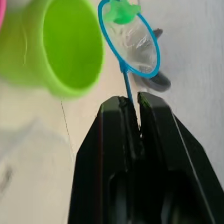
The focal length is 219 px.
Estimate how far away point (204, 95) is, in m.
0.684
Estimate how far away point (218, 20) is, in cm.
58.6
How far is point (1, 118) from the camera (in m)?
0.249
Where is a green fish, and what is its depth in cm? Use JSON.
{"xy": [123, 12], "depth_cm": 19.7}
